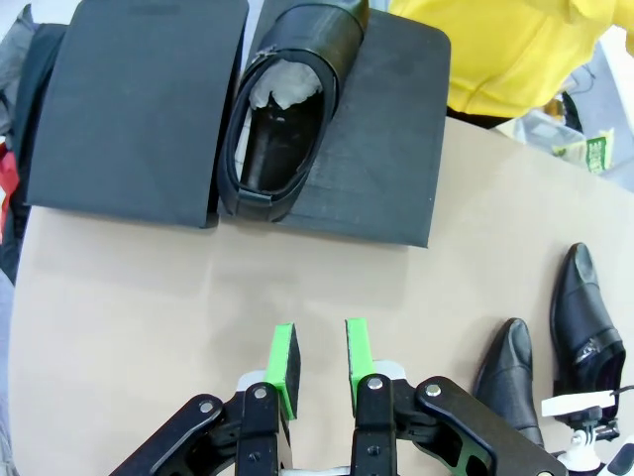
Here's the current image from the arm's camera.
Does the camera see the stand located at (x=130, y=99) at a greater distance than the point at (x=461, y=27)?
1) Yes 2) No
2
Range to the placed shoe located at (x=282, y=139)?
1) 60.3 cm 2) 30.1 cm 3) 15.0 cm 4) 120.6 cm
2
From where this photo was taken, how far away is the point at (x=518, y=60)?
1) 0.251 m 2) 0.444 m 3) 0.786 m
2
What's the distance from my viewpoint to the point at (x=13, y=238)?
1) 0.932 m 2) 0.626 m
2
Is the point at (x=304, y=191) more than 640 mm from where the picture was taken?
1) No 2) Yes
1
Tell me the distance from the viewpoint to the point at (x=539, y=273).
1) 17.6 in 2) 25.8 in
1
